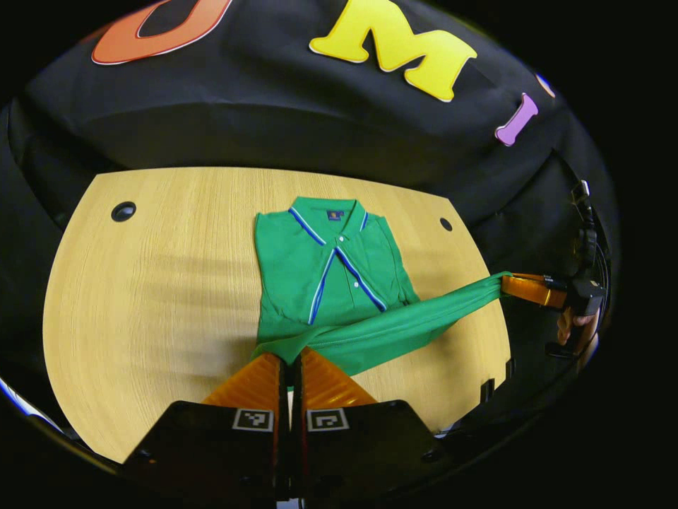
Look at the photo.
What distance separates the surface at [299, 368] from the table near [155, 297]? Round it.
27 centimeters

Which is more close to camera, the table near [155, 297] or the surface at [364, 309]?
the table near [155, 297]

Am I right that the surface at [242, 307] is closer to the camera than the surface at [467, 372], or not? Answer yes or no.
yes

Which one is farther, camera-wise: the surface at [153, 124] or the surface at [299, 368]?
the surface at [153, 124]

